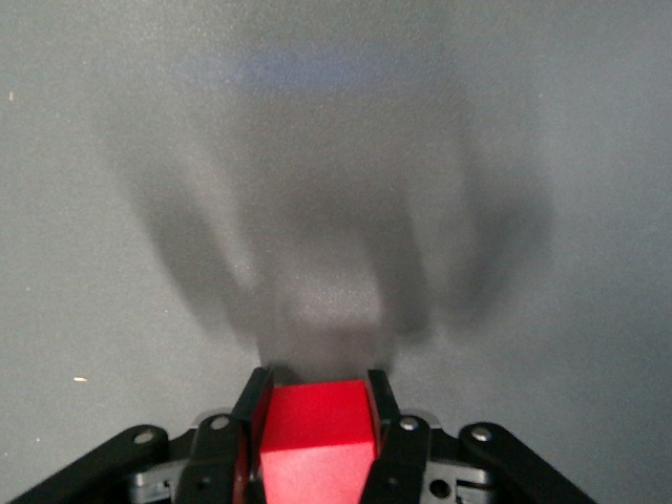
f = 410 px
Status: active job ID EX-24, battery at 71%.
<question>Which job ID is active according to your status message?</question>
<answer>EX-24</answer>
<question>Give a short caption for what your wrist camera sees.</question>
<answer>Gripper holding a red block</answer>
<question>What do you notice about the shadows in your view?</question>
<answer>Soft, overlapping shadows of the gripper spread across the surface ahead of it.</answer>
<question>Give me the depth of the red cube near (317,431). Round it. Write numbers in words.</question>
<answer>five inches</answer>
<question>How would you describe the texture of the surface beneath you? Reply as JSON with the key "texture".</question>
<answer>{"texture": "fine-grained, speckled"}</answer>
